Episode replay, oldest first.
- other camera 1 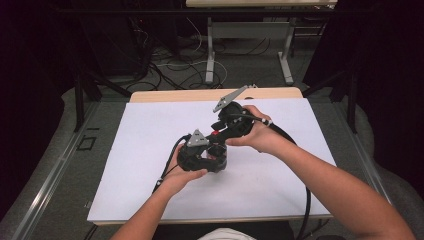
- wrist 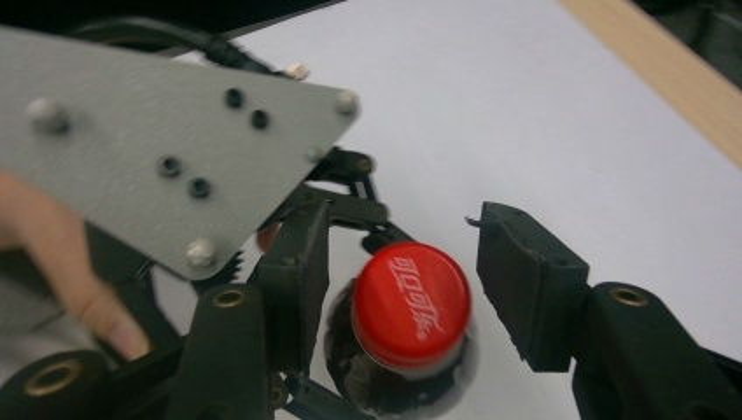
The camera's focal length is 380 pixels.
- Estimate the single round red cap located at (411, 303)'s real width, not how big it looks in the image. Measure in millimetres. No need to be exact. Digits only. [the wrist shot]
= 25
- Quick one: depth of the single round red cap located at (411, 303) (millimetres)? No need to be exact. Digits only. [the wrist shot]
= 78
